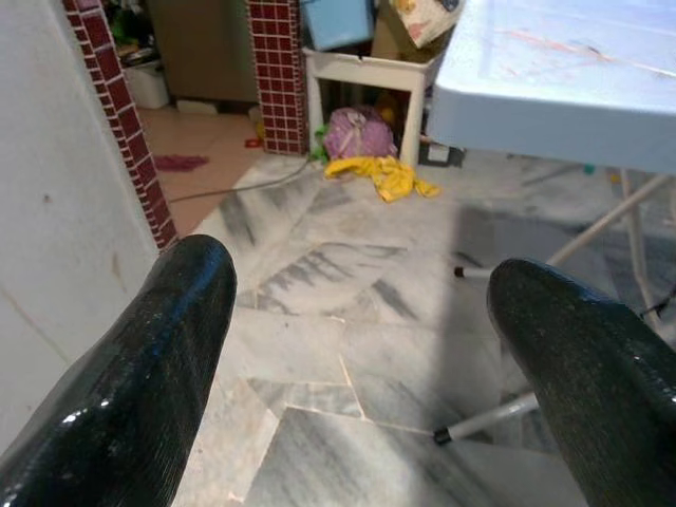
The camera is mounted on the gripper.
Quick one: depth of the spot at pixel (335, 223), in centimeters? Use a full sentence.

The camera is separated from the spot at pixel (335, 223) by 141.2 centimeters.

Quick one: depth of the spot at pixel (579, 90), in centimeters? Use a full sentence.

The camera is separated from the spot at pixel (579, 90) by 29.4 centimeters.

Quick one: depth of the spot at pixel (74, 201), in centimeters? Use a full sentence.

The camera is separated from the spot at pixel (74, 201) by 70.8 centimeters.

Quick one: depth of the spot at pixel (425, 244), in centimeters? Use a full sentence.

The camera is separated from the spot at pixel (425, 244) by 132.9 centimeters.

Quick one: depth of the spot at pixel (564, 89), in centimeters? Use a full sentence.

The camera is separated from the spot at pixel (564, 89) by 29.5 centimeters.

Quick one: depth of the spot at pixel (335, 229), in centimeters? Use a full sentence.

The camera is separated from the spot at pixel (335, 229) by 138.8 centimeters.

